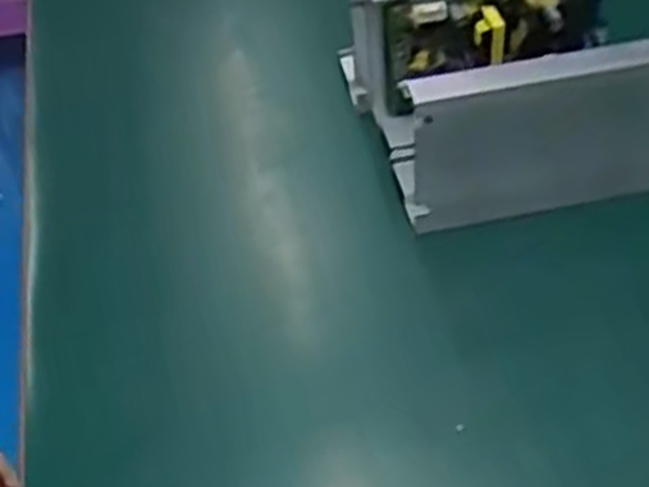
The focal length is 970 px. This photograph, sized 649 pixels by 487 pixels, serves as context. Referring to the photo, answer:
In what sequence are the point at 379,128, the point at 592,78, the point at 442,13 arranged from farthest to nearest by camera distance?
the point at 379,128
the point at 442,13
the point at 592,78

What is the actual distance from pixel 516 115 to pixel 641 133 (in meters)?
0.06

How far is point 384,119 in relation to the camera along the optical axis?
1.665 ft

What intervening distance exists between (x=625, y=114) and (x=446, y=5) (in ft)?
0.33

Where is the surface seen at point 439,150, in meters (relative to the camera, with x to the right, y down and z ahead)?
(0.049, -0.040, 0.417)

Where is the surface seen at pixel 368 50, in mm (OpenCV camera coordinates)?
(22, -96, 488)

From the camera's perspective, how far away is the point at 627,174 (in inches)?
17.43

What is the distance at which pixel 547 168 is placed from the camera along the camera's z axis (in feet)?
1.40

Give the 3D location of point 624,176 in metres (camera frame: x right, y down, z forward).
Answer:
(0.136, -0.031, 0.442)

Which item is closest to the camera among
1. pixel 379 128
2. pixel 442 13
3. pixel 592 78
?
pixel 592 78

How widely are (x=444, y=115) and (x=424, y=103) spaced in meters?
0.01

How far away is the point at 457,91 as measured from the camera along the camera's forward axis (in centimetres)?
39.8

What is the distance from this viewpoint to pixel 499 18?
1.518 ft

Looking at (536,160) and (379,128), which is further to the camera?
(379,128)

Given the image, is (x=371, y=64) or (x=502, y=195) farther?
(x=371, y=64)

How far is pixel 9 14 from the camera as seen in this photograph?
181.4 centimetres

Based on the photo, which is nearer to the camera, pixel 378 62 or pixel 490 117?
pixel 490 117

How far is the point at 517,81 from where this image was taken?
1.298 ft

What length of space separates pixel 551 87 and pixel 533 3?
0.08 metres

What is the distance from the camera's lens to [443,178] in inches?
16.95

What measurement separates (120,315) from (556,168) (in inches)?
31.26

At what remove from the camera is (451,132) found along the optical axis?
0.41 metres

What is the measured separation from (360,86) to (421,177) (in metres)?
0.09
